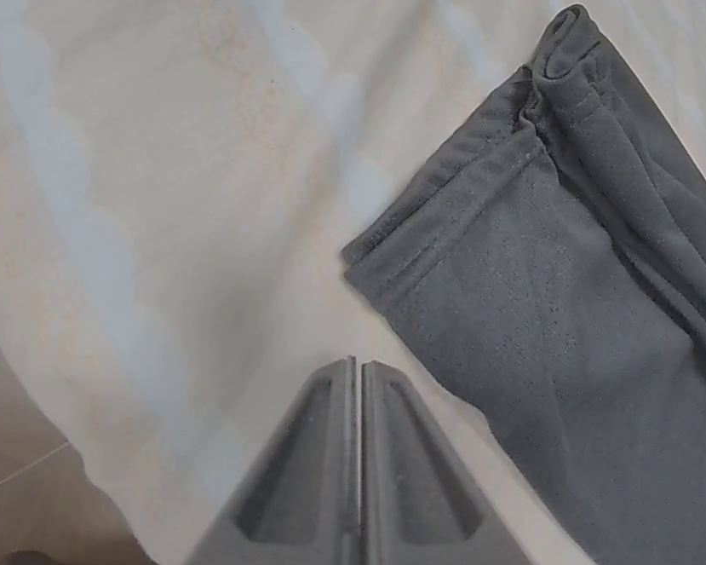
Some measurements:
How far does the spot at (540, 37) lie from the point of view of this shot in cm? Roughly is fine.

17 centimetres

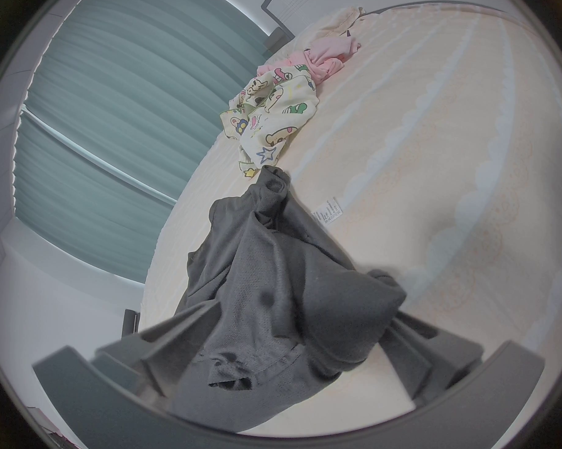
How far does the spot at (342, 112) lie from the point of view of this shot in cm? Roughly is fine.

17 centimetres

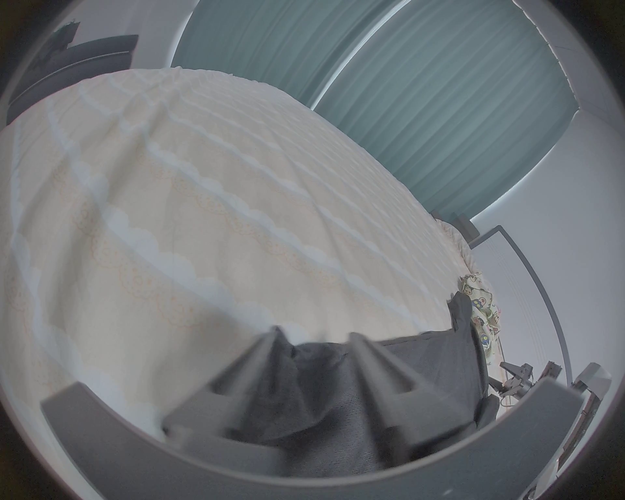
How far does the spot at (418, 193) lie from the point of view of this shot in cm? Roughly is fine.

142 centimetres

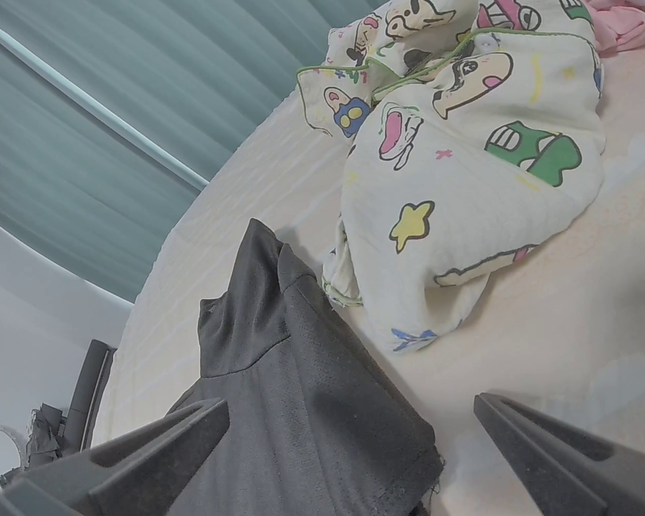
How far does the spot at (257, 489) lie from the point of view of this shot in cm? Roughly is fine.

13 centimetres

